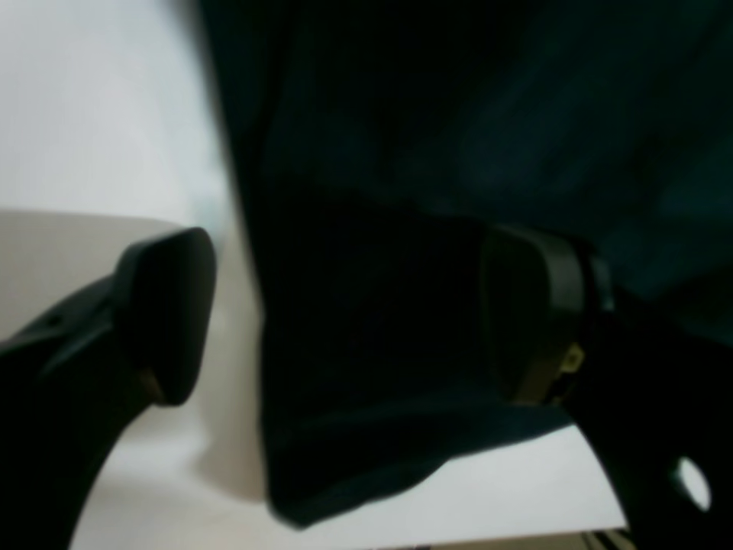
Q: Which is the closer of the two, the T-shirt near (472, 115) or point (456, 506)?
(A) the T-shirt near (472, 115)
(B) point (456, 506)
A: (A) the T-shirt near (472, 115)
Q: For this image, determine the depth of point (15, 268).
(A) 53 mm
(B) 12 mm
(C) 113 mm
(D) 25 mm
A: (C) 113 mm
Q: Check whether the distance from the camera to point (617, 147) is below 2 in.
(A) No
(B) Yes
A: (A) No
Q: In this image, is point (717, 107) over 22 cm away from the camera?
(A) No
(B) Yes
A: (A) No
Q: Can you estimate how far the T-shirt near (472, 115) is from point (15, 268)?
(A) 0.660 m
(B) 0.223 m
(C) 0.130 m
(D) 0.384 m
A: (C) 0.130 m
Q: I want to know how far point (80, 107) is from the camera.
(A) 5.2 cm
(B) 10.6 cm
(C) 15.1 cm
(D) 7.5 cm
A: (B) 10.6 cm
